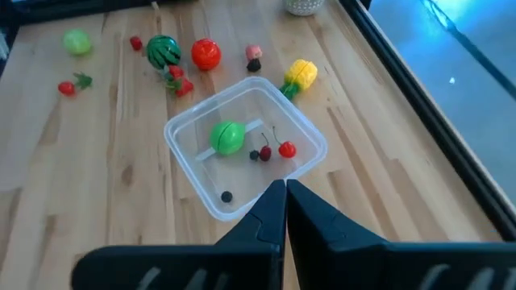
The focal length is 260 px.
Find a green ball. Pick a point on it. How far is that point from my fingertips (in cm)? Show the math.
Where the fingertips would meet: pixel (285, 190), depth ≈ 10.9 cm
Green ball: pixel (228, 131), depth ≈ 37.6 cm
Ahead = object depth − fingertip depth = 37.6 − 10.9 = 26.7 cm
Right of the fingertips ≈ -5.6 cm
Down from the fingertips ≈ -3.9 cm
Straight-line distance = √(ahead² + right² + down²) = √(26.7² + (-5.6)² + (-3.9)²) = 27.6 cm
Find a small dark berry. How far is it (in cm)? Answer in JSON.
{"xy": [253, 65], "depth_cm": 48.5}
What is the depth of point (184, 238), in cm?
34.5
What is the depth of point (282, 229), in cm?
6.6
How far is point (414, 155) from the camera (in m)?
0.40
